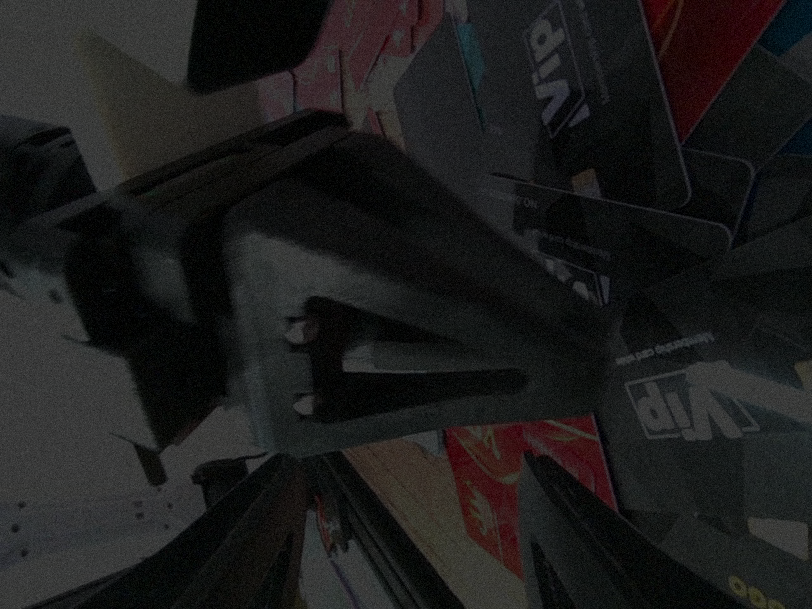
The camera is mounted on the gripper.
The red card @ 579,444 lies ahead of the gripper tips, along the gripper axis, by 2in.
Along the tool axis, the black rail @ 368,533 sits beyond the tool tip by 9in.
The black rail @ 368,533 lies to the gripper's left.
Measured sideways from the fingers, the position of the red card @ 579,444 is 2in right.
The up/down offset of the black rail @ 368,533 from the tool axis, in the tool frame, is 11in down.
